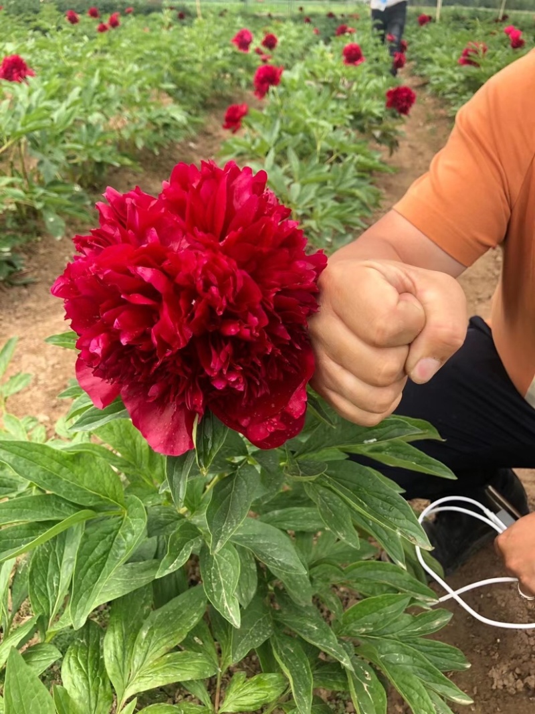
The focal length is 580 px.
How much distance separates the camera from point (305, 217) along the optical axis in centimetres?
278

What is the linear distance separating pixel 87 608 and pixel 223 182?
0.52 meters

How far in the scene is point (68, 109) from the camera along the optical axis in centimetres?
273

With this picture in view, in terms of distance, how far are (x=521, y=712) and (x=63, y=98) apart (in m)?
3.51

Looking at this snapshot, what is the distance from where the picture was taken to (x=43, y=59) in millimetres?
3818

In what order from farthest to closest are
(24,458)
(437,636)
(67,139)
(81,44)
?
(81,44) > (67,139) > (437,636) > (24,458)

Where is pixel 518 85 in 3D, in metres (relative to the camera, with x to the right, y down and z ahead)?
(0.48, -0.52, 1.10)

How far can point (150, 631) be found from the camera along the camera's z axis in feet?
2.92

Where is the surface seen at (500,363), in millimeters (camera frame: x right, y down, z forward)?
(573, 16, 1425)

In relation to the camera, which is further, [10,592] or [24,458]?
[10,592]

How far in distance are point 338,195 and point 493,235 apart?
1.87 meters

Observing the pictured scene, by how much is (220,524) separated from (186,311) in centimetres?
27

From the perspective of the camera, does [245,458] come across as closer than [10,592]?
Yes

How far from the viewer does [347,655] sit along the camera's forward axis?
0.88 meters

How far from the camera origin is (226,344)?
550mm

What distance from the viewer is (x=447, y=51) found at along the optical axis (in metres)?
6.96

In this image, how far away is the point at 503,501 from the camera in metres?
1.39

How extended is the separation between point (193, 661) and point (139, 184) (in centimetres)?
312

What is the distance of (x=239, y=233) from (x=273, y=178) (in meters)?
1.92

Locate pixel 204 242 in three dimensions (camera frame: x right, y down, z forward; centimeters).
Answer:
(-6, -11, 54)

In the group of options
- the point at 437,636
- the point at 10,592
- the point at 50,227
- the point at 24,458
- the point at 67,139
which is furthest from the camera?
the point at 67,139

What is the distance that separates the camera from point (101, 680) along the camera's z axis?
0.88m
